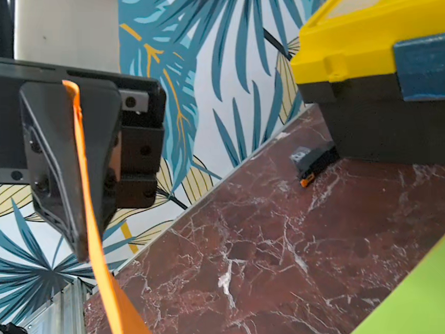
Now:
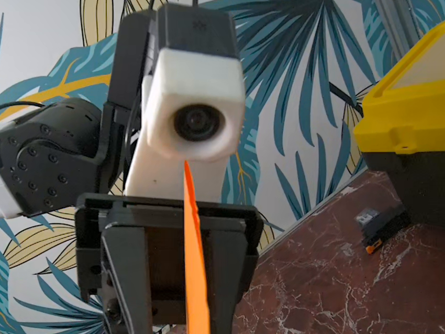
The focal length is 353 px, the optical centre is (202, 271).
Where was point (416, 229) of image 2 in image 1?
[343, 163]
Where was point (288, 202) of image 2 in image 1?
[225, 149]
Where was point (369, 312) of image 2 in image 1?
[305, 235]
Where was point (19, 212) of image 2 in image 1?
moved
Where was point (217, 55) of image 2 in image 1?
moved
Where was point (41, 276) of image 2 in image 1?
out of view
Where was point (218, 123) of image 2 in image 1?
moved
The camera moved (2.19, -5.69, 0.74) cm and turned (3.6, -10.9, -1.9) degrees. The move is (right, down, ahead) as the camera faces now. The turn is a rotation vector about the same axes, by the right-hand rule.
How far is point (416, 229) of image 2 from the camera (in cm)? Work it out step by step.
In image 1: (343, 163)
Lens distortion: small, but non-square pixels can throw off triangulation
Depth: about 47.5 cm
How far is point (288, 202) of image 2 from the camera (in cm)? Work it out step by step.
In image 1: (225, 149)
Lens distortion: small, but non-square pixels can throw off triangulation
Depth: about 73.8 cm
